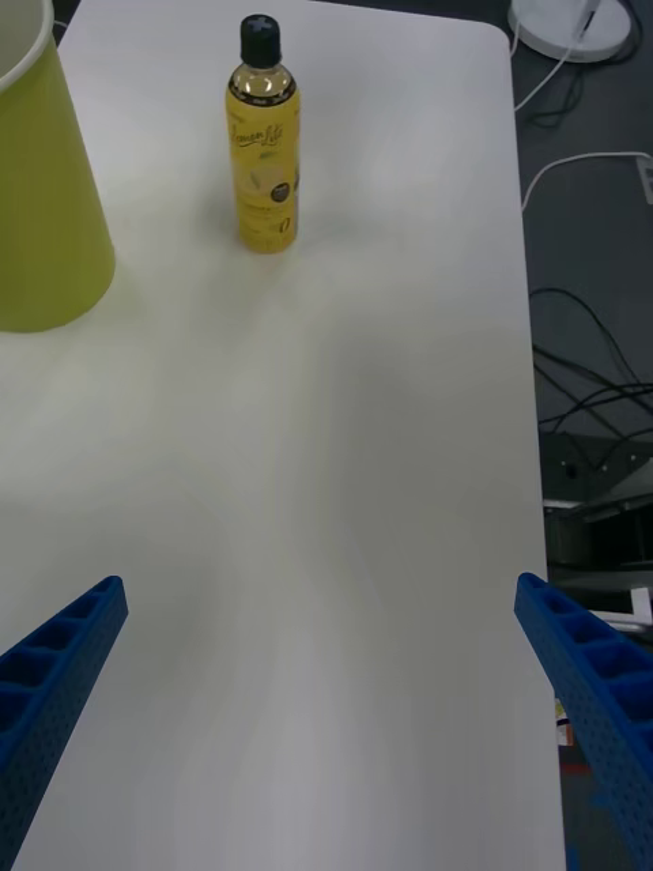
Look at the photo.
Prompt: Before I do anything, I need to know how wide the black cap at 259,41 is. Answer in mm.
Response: It measures about 28mm.

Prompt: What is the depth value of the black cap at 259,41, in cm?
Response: Approximately 38.3cm.

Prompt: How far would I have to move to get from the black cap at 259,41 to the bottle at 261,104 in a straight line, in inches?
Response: Around 1.6in.

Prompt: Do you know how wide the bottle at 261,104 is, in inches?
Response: I'd estimate 2.3in.

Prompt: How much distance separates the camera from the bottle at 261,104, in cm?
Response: It's 41.3cm away.

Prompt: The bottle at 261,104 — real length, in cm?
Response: Roughly 20.7cm at its longest.

